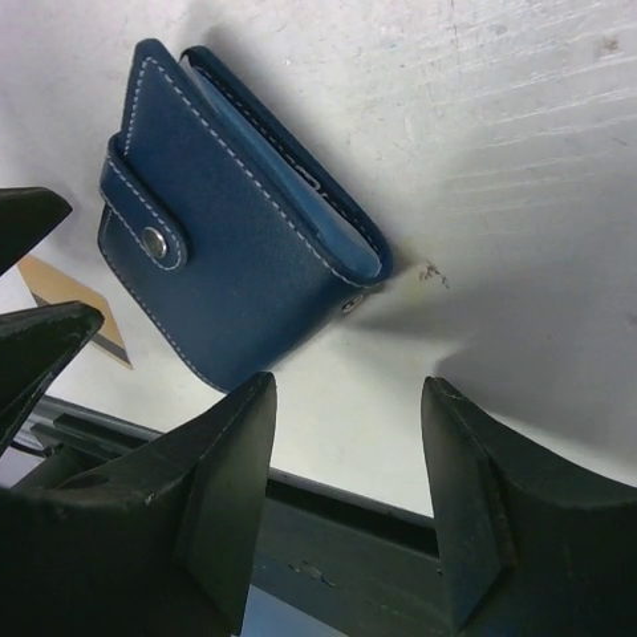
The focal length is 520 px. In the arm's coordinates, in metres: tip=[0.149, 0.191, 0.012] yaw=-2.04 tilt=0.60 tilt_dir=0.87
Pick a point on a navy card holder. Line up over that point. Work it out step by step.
Navy card holder: pixel (235, 242)
Spot straight below the gripper: (374, 352)
Offset right in the picture ≈ -0.033 m
Offset up in the picture ≈ 0.037 m
Picture right, in the arm's axes = (cos(yaw), sin(yaw)) = (cos(-2.04), sin(-2.04)) = (-0.452, -0.892)
Picture up, in the arm's axes = (-sin(yaw), cos(yaw)) = (0.892, -0.452)
Move = offset right × picture right + offset up × picture up = -0.033 × (-0.452, -0.892) + 0.037 × (0.892, -0.452) = (0.048, 0.013) m
Goal = tip + move = (0.149, 0.191) + (0.048, 0.013) = (0.197, 0.204) m
Distance to move = √(0.048² + 0.013²) = 0.050 m
Lined up before moving (within 0.02 m)? 0.050 ≥ 0.02, so no
